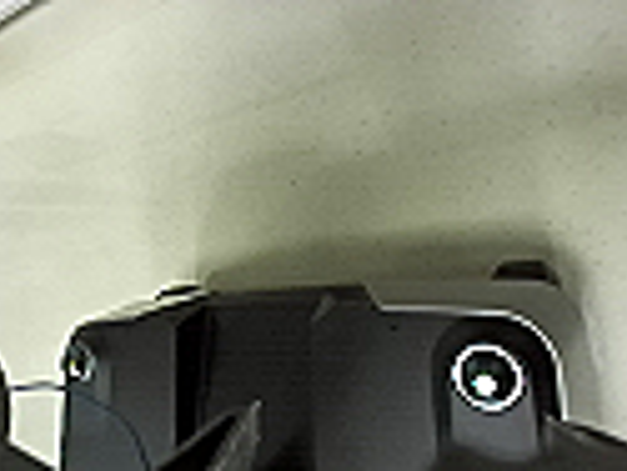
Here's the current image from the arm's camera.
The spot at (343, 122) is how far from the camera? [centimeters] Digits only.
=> 74.3
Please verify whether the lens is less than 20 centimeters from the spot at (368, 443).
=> No.
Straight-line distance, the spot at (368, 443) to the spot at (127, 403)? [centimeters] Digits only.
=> 33.6
